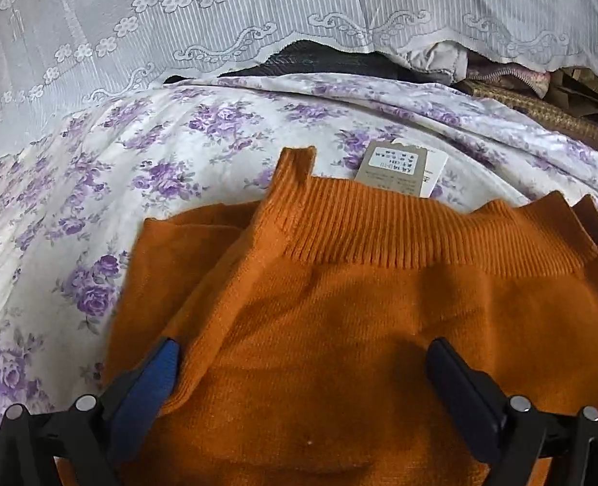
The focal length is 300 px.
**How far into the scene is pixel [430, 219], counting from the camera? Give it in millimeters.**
Approximately 151 mm

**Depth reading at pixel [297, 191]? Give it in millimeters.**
Approximately 156 mm

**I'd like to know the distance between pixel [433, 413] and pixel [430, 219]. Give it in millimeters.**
Approximately 101 mm

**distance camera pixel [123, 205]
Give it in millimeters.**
Approximately 192 mm

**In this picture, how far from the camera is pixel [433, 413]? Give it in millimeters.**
Approximately 88 mm

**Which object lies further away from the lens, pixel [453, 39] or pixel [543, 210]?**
Pixel [453, 39]

